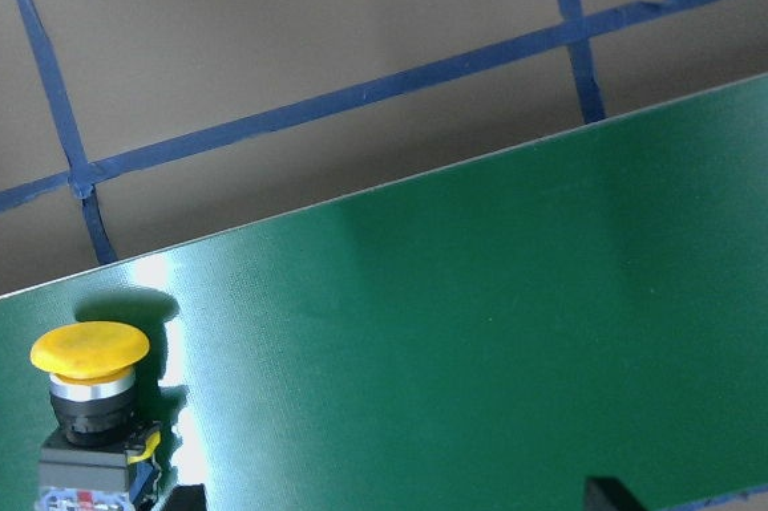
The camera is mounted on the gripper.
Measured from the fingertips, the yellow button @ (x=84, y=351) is 5.1 inches away.
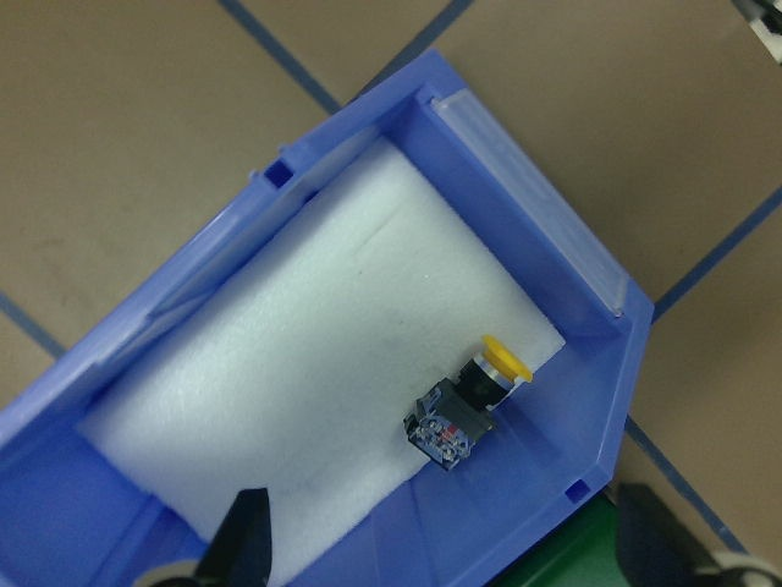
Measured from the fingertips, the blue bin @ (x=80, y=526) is 8.8 inches away.
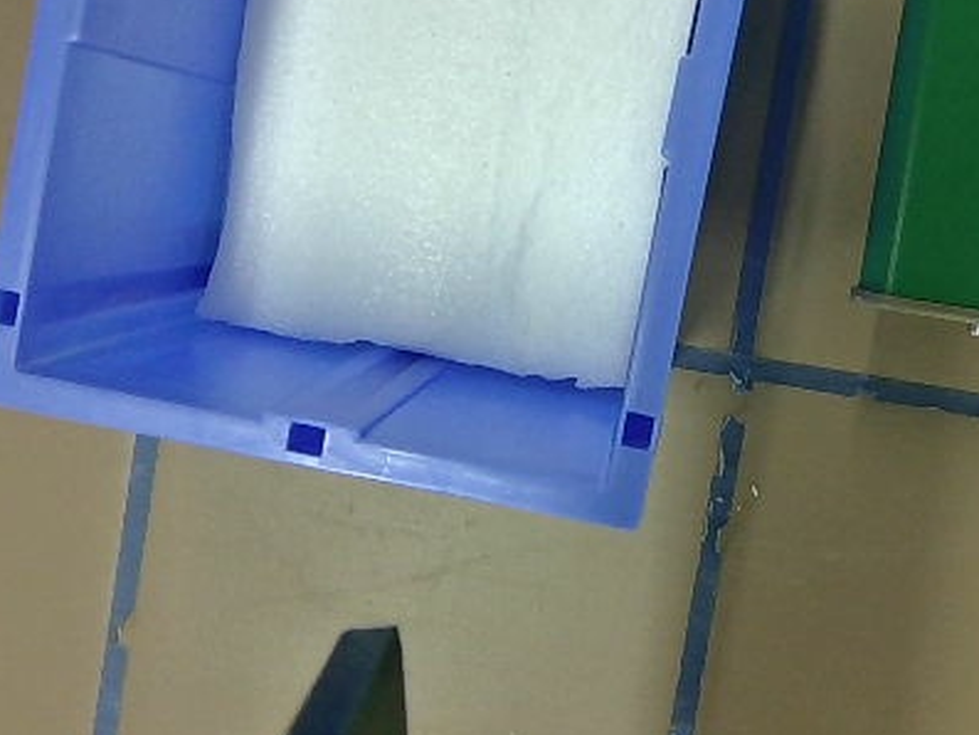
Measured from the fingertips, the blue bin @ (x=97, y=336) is 11.5 inches away.
